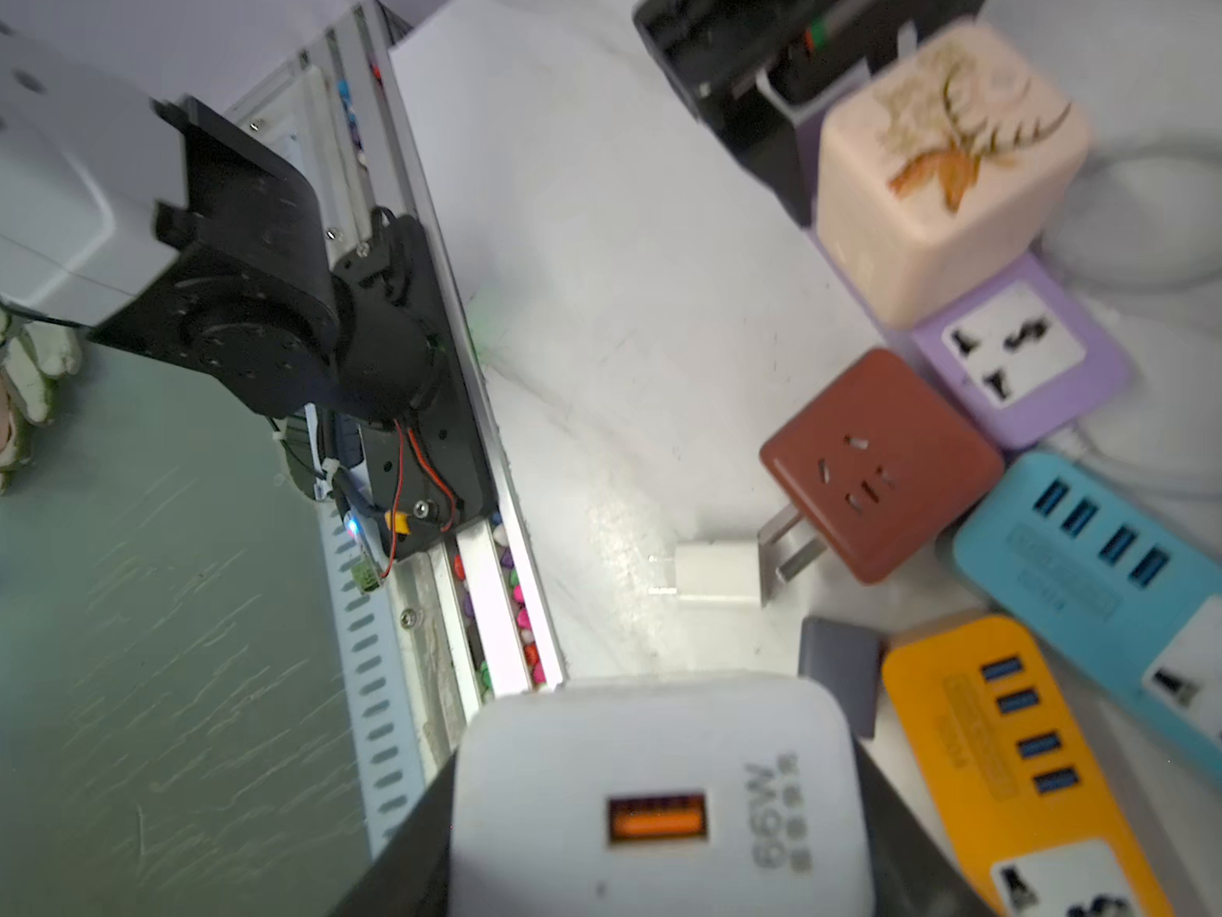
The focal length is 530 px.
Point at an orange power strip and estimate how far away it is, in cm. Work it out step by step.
Pixel: (961, 726)
Endpoints: (944, 827), (1091, 751)
Apparent size = √((1091 - 944)² + (827 - 751)²) = 165 px
Physical size ≈ 5.0 cm
Depth = focal length · physical size / apparent size = 530 · 5.0 / 165 = 16.1 cm
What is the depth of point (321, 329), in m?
0.216
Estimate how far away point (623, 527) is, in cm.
25.9
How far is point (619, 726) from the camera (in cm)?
6.7
